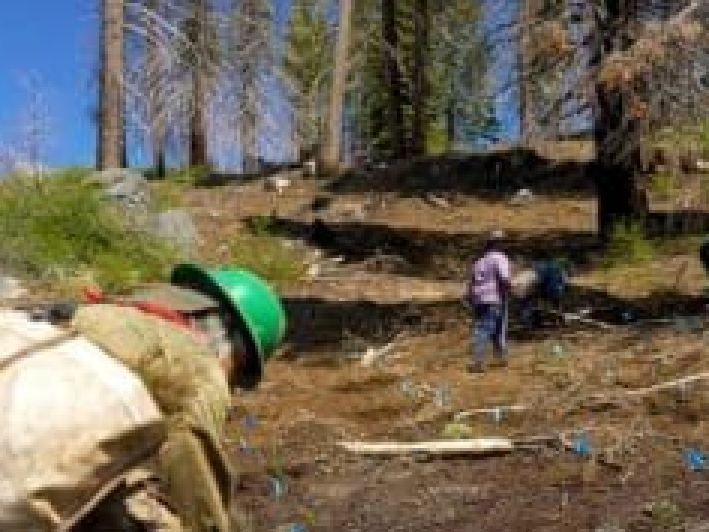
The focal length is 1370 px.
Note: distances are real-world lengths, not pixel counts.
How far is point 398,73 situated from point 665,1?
20508 millimetres

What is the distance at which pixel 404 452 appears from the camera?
8.22 meters

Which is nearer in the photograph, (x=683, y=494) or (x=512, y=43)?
(x=683, y=494)

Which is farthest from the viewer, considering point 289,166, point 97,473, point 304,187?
point 289,166

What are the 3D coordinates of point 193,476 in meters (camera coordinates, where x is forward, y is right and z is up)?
(3.76, -0.45, -0.59)

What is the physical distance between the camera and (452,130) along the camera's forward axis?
166 ft

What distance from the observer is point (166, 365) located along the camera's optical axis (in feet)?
12.0

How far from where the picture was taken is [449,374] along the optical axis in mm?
11181

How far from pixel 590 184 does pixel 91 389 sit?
18.4 m

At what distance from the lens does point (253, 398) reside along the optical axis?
11317 mm

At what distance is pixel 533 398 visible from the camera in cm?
956

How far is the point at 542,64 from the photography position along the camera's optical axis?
13020mm

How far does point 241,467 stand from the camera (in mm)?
8700

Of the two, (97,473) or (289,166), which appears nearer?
(97,473)

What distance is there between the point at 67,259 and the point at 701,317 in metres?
8.29

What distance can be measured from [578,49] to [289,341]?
3944 millimetres

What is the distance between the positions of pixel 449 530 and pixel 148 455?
126 inches

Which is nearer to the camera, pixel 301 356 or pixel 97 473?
pixel 97 473

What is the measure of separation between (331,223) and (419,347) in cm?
765

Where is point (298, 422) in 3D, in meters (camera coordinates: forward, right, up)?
(10.03, -0.41, -1.16)

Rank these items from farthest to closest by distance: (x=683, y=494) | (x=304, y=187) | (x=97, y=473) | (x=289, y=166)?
(x=289, y=166)
(x=304, y=187)
(x=683, y=494)
(x=97, y=473)

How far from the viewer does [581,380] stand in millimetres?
9907

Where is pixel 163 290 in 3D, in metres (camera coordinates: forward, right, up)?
(4.06, -0.57, -0.07)
